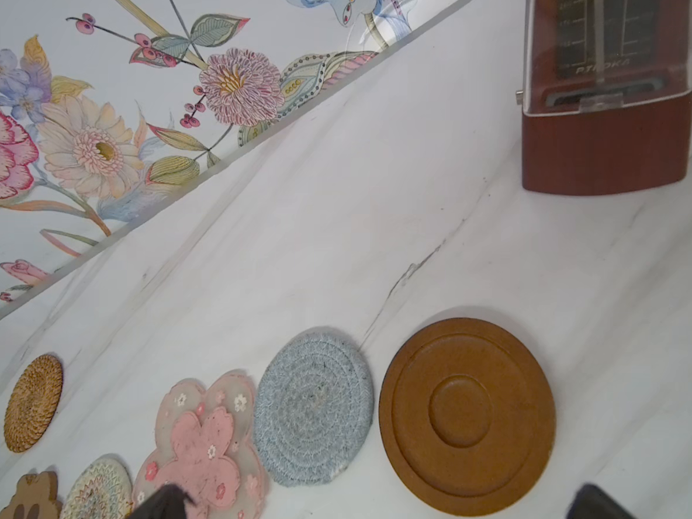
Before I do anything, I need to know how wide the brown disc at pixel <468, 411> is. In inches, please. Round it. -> ~4 in
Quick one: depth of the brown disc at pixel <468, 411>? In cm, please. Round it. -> ~24 cm
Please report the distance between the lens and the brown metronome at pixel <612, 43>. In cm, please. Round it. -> ~19 cm
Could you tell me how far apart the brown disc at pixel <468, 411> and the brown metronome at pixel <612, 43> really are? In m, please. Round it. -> ~0.20 m
